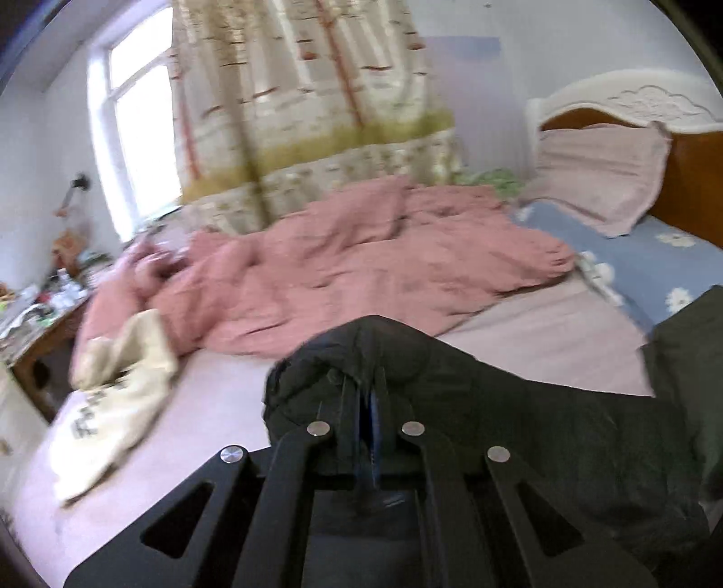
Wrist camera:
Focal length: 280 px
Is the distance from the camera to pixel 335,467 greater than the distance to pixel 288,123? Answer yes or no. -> No.
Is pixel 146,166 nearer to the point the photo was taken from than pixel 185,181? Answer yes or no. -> No.
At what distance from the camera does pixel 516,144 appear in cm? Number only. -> 100.0
